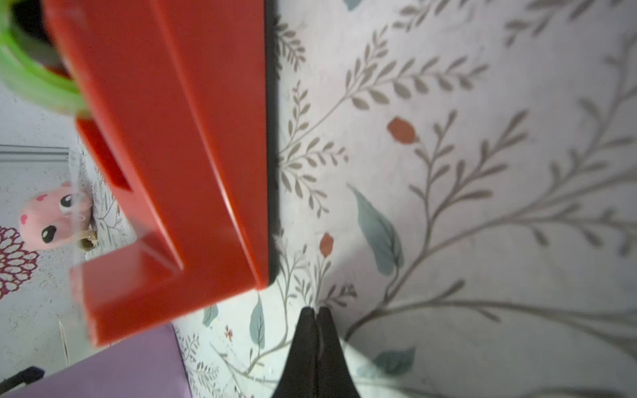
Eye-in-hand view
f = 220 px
| depth at the spot at pixel x=240, y=54 (inches) | 3 |
| camera range to the spot at pixel x=387, y=322 (inches) | 3 |
| the spot at pixel x=347, y=196 camera range (inches) | 3 |
| nearer of the spot at pixel x=255, y=274 and the spot at pixel x=379, y=84 | spot at pixel x=379, y=84 |
| the spot at pixel x=404, y=203 depth (from camera) (inches) | 3 |
| the spot at pixel x=409, y=351 range from camera (inches) | 3 |
